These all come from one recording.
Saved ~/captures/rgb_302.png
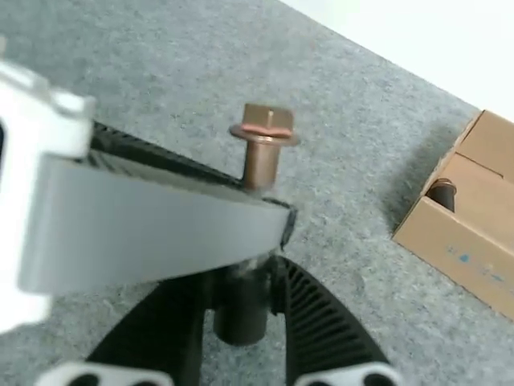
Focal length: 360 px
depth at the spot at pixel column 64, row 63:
37 centimetres
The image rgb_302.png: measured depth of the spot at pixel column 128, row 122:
32 centimetres
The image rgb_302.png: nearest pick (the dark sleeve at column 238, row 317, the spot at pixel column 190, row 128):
the dark sleeve at column 238, row 317
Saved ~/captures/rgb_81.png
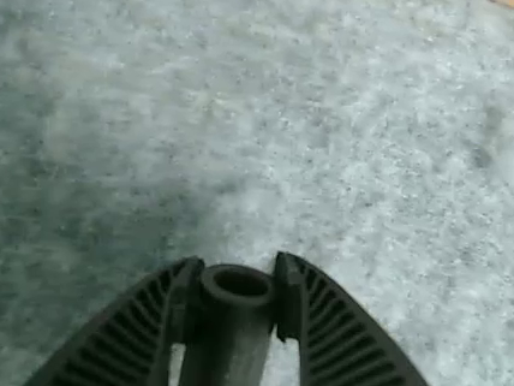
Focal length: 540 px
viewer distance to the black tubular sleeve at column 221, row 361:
12 centimetres
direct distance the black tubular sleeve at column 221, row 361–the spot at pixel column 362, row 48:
13 centimetres
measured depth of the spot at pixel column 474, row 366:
17 centimetres
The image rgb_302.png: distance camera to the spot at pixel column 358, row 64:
45 centimetres
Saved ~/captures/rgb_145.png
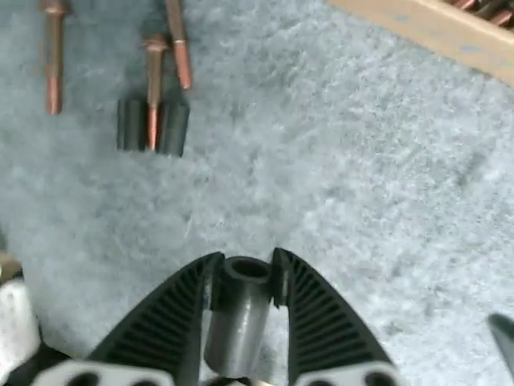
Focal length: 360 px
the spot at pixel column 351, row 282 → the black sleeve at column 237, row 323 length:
17 centimetres
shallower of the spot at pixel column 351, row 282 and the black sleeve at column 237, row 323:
the black sleeve at column 237, row 323
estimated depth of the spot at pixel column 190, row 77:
24 centimetres
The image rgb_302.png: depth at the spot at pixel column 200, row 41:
44 centimetres
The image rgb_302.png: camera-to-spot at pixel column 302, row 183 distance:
30 centimetres
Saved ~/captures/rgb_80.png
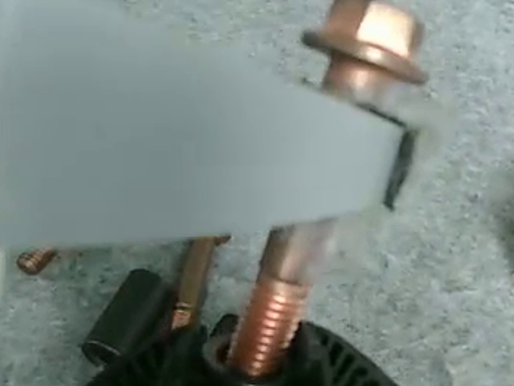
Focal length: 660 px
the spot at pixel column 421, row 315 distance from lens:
26 centimetres
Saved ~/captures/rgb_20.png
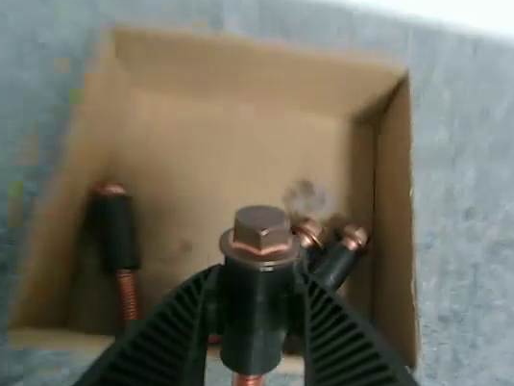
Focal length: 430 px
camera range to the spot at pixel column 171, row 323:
10 centimetres
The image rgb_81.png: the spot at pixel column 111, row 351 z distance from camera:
9 centimetres
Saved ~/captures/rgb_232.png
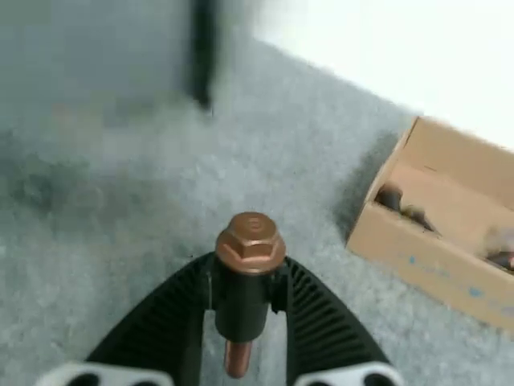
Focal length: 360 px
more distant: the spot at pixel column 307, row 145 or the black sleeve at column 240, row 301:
the spot at pixel column 307, row 145
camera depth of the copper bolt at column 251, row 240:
10 centimetres
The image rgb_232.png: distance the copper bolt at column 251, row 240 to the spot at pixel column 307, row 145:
29 centimetres
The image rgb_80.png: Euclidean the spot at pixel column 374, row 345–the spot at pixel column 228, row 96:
20 centimetres
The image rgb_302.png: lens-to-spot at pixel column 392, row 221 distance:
29 centimetres
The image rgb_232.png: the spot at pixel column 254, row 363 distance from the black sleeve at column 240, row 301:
12 centimetres
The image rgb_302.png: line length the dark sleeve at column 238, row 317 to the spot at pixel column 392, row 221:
21 centimetres
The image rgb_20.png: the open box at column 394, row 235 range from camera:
21 centimetres
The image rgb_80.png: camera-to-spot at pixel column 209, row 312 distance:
25 centimetres
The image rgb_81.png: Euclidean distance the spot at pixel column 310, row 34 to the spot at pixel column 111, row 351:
14 centimetres
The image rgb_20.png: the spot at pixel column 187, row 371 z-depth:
9 centimetres
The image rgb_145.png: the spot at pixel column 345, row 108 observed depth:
24 centimetres
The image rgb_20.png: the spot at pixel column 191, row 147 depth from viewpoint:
26 centimetres
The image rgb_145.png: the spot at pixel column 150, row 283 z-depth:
26 centimetres
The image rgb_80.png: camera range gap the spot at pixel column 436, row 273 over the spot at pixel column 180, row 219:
20 centimetres
